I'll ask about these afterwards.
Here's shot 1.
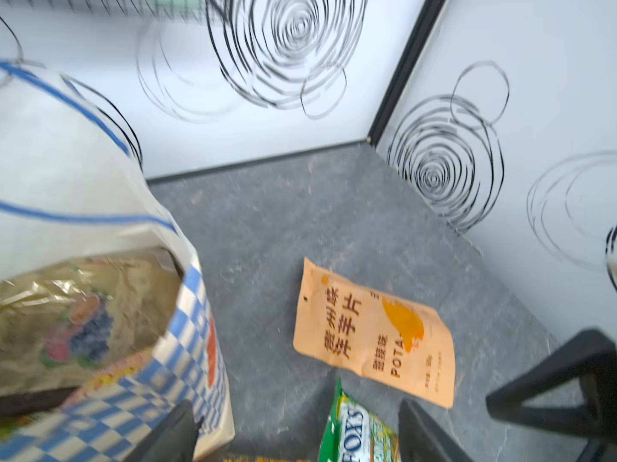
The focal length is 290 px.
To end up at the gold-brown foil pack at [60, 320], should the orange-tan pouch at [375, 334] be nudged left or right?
Left.
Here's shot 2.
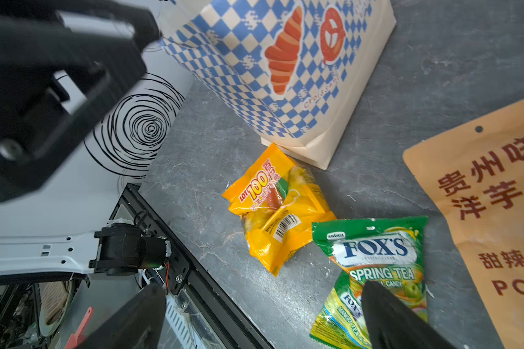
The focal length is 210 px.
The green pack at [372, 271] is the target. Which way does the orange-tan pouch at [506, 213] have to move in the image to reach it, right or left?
Left.
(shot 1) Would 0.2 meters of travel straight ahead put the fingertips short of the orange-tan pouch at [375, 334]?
Yes.
